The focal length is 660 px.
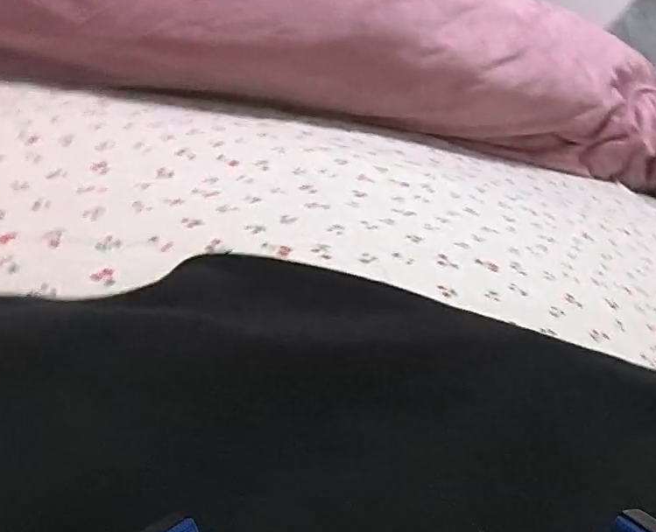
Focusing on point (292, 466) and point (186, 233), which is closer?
point (292, 466)

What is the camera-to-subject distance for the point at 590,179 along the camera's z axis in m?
0.888

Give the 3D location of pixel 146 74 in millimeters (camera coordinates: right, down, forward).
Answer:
(-168, -177, 565)

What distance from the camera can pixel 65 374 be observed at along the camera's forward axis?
0.198 metres

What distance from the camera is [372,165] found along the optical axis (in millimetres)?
574

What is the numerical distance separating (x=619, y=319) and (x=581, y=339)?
6.5 centimetres

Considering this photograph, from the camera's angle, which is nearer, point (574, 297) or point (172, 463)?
point (172, 463)

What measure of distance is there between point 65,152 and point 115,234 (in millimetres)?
121

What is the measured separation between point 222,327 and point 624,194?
0.778 m

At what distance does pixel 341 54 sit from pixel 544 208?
264 mm

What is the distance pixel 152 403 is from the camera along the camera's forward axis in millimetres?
202

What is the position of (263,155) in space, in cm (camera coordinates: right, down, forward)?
(-5.3, -8.9, 51.6)

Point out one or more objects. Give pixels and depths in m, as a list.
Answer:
- flowered bed sheet (143, 192): 0.391 m

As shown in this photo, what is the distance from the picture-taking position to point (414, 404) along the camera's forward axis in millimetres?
245

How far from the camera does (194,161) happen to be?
0.464 metres

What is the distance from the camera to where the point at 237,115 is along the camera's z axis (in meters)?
0.601

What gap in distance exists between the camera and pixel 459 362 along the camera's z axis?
0.894 feet

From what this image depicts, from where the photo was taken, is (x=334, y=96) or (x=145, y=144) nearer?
(x=145, y=144)
